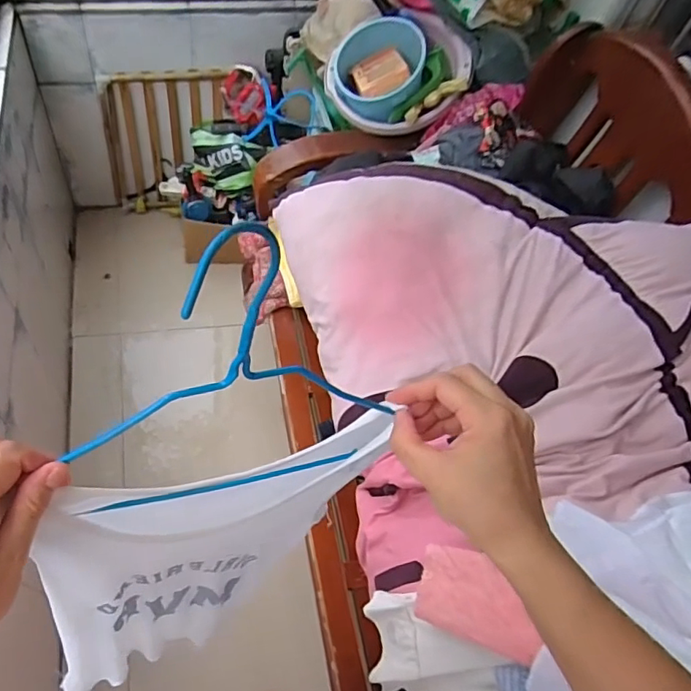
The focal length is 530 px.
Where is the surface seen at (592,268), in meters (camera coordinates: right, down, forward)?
(0.384, -0.106, 1.000)

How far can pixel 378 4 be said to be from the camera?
5.006 ft

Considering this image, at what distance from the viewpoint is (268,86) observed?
1.674 metres

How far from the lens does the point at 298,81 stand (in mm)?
1659

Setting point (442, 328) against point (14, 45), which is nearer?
point (442, 328)

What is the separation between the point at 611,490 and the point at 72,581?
2.602 feet

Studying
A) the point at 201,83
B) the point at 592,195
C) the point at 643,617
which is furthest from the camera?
the point at 201,83

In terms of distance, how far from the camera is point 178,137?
5.982 ft

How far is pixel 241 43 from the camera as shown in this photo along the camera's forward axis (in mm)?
1669

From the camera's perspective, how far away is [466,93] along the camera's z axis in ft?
4.983

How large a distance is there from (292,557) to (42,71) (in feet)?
5.185

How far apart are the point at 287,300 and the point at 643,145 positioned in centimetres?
76.9

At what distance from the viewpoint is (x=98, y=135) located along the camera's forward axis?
68.48 inches

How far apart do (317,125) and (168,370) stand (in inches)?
35.98

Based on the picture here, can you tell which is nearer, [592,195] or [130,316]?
[592,195]

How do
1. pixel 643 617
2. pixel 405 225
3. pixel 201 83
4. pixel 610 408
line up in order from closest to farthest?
pixel 643 617 → pixel 610 408 → pixel 405 225 → pixel 201 83

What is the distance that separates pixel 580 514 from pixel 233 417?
1020 mm

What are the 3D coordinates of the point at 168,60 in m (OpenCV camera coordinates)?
(-0.540, -0.811, 1.661)

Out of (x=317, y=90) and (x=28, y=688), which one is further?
(x=317, y=90)

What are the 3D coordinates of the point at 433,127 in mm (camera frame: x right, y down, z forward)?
(190, -512, 1508)

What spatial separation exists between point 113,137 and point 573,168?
1339mm

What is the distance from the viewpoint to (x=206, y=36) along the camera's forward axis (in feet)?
5.408

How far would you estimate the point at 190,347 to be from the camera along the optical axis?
1.982 metres
